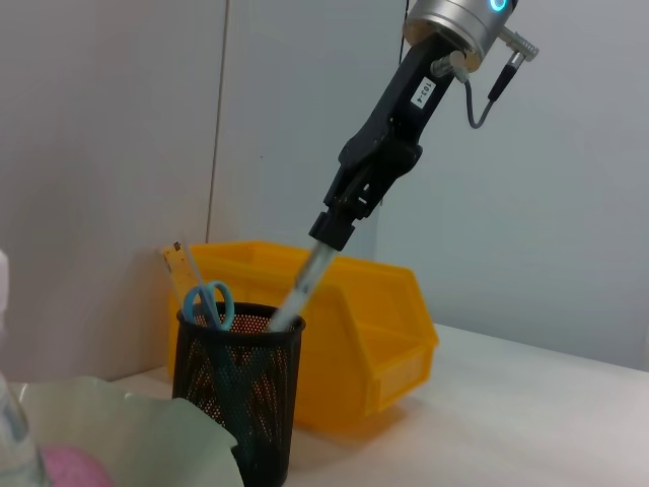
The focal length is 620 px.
Query: Depth reading at the slanted pen near (301,289)?
Result: Approx. 409 millimeters.
Query: What's the z-distance of the spot at pixel (586,346) from the camera?
Result: Approx. 889 millimeters.
Query: How do the spot at pixel (300,231) and the spot at pixel (572,466) compare, which is closer to the camera?
Result: The spot at pixel (572,466).
Query: Depth check: is the spot at pixel (535,97) in front of the spot at pixel (126,367) from the camera's point of view?
Result: No.
Query: distance camera the spot at pixel (576,204)
Result: Approx. 878 millimeters.
